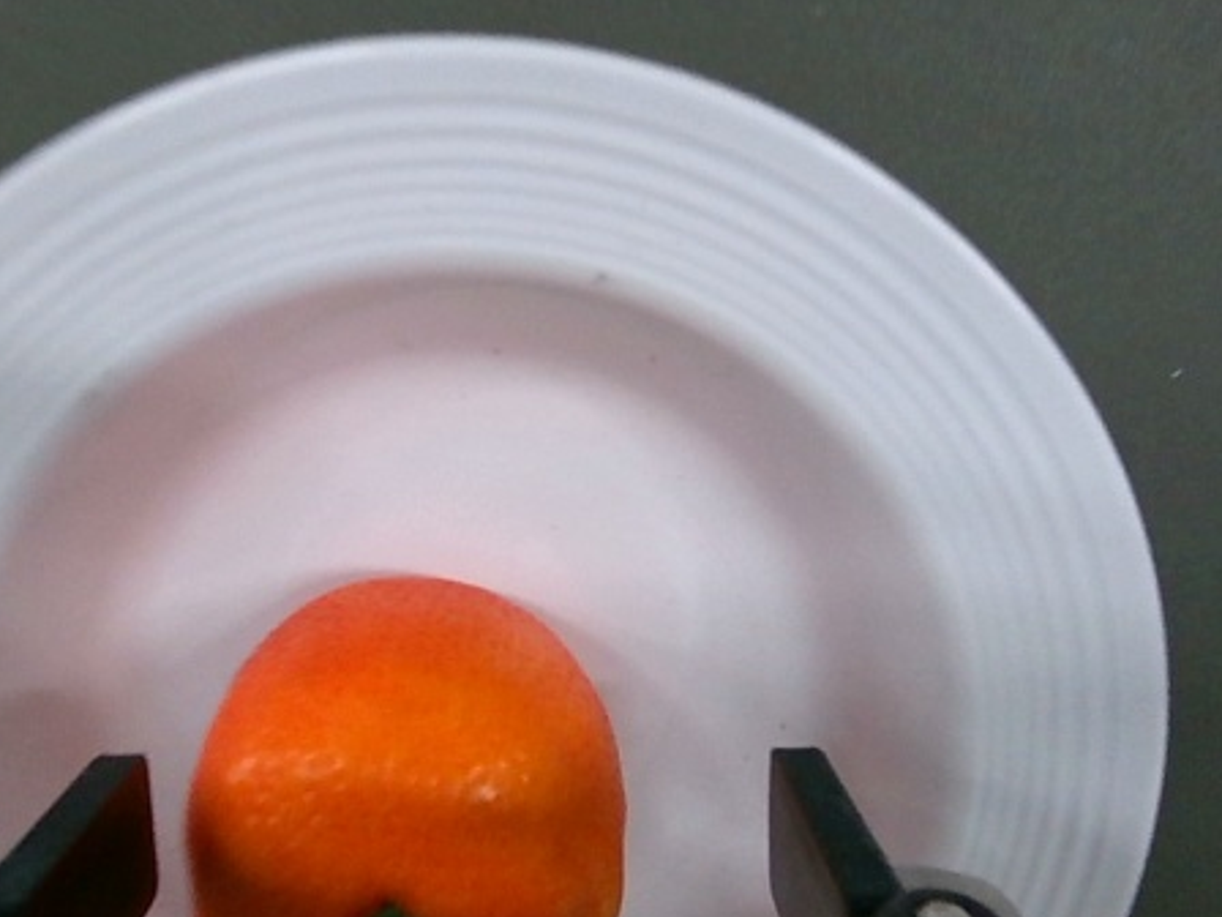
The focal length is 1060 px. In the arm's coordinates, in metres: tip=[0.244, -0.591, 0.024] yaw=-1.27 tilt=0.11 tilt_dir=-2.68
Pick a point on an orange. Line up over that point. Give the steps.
Orange: at (410, 806)
Going straight down, the gripper lands at: (465, 820)
Gap right in the picture ≈ -0.005 m
Gap up in the picture ≈ 0.018 m
Picture right, in the arm's axes = (cos(yaw), sin(yaw)) = (cos(-1.27), sin(-1.27)) = (0.296, -0.955)
Picture up, in the arm's axes = (-sin(yaw), cos(yaw)) = (0.955, 0.296)
Move = gap right * picture right + gap up * picture up = -0.005 * (0.296, -0.955) + 0.018 * (0.955, 0.296) = (0.016, 0.010) m
New position = tip + move = (0.244, -0.591) + (0.016, 0.010) = (0.260, -0.581) m
Length of the move = sqrt(0.016^2 + 0.010^2) = 0.019 m
Lined up already (within 0.02 m)? 0.019 < 0.02, so yes
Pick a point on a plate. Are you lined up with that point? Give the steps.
Plate: at (470, 137)
Going straight down, the gripper lands at: (465, 820)
Gap right in the picture ≈ 0.004 m
Gap up in the picture ≈ 0.104 m
Picture right, in the arm's axes = (cos(yaw), sin(yaw)) = (cos(-1.27), sin(-1.27)) = (0.296, -0.955)
Picture up, in the arm's axes = (-sin(yaw), cos(yaw)) = (0.955, 0.296)
Move = gap right * picture right + gap up * picture up = 0.004 * (0.296, -0.955) + 0.104 * (0.955, 0.296) = (0.101, 0.027) m
New position = tip + move = (0.244, -0.591) + (0.101, 0.027) = (0.345, -0.564) m
Length of the move = sqrt(0.101^2 + 0.027^2) = 0.105 m
Lined up (within 0.02 m)? 0.105 >= 0.02, so no
